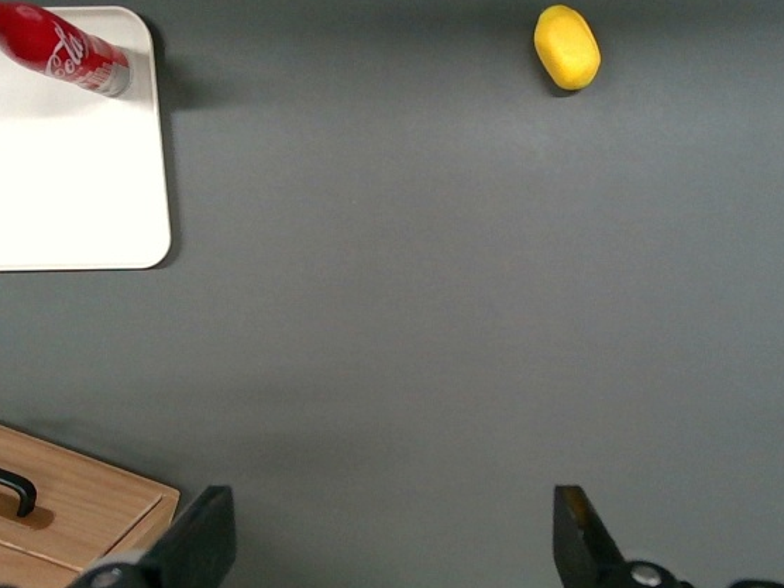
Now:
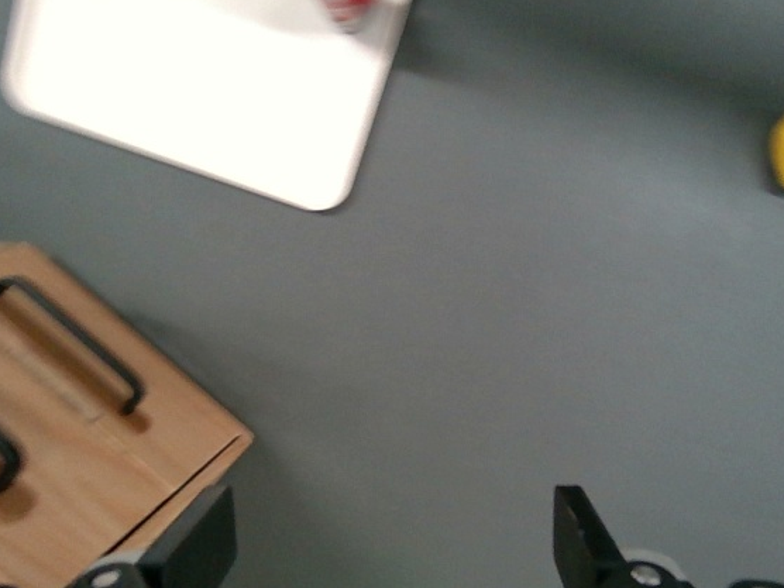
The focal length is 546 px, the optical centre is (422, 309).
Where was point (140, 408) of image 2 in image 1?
[38, 505]
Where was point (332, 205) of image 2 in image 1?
[165, 255]
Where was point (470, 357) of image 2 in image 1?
[343, 348]
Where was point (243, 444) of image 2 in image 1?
[167, 504]
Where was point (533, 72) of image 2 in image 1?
[293, 68]
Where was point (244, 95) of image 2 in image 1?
[44, 186]
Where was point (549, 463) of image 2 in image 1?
[455, 419]
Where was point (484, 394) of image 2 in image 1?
[369, 377]
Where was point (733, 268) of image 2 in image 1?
[549, 177]
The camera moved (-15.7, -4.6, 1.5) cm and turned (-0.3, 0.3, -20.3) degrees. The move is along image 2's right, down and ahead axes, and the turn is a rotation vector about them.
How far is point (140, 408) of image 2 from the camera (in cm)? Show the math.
In image 1: (38, 505)
Lens distortion: small
Corrected for the turn = (38, 505) rotated by (0.3, -0.3, 20.3) degrees = (-10, 356)
Parallax in x = -10 - 140 = -150 px
Pixels from centre = -10 - 422 = -432 px
Depth = (focal length * move right - pixels from centre * move ahead) / parallax = (546 * (-15.7) - (-432) * 1.5) / (-150) = (-8572.2 - (-648)) / (-150) = -7924.2 / (-150) = 52.8 cm
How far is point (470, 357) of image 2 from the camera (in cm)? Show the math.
In image 1: (343, 348)
Lens distortion: small
Corrected for the turn = (343, 348) rotated by (0.3, -0.3, 20.3) degrees = (332, 315)
Parallax in x = 332 - 470 = -138 px
Pixels from centre = 332 - 422 = -90 px
Depth = (focal length * move right - pixels from centre * move ahead) / parallax = (546 * (-15.7) - (-90) * 1.5) / (-138) = (-8572.2 - (-135)) / (-138) = -8437.2 / (-138) = 61.1 cm
